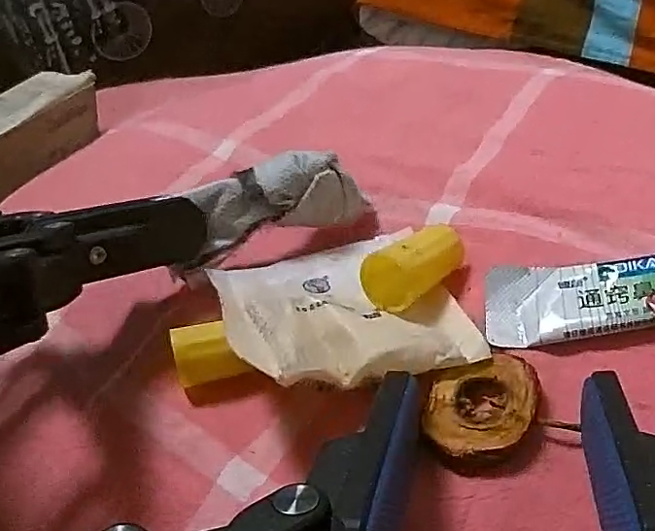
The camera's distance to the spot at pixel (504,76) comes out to 23.2 centimetres.
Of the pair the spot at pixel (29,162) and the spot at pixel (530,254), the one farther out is the spot at pixel (29,162).
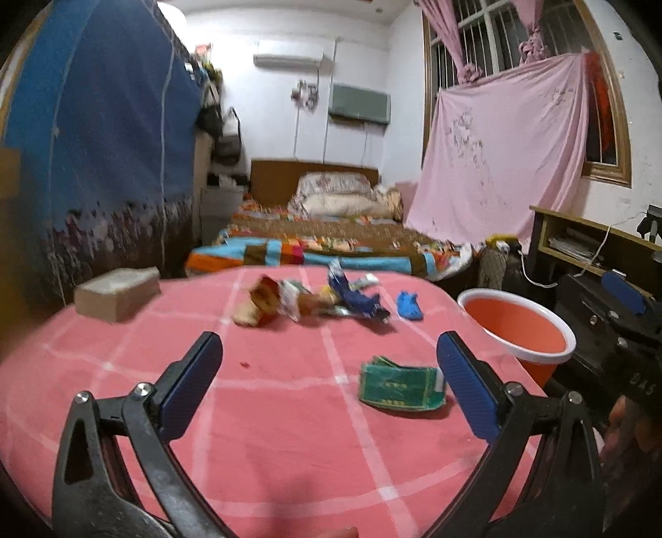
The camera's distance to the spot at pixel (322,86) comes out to 237.2 centimetres.
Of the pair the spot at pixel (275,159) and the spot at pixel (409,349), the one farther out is the spot at pixel (275,159).
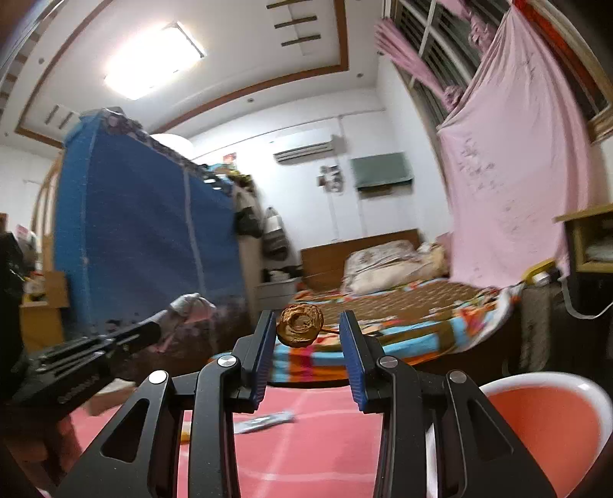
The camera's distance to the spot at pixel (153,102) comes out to 236.8 centimetres.
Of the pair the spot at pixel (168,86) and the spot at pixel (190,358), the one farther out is the spot at pixel (168,86).
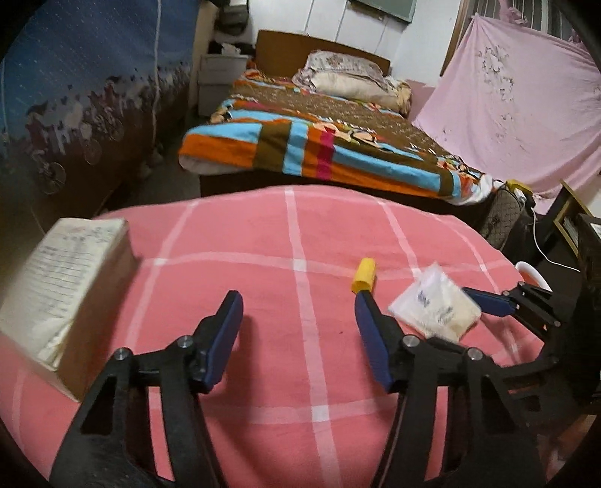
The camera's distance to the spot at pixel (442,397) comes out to 10.0 centimetres.
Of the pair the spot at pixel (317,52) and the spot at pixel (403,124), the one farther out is the spot at pixel (317,52).
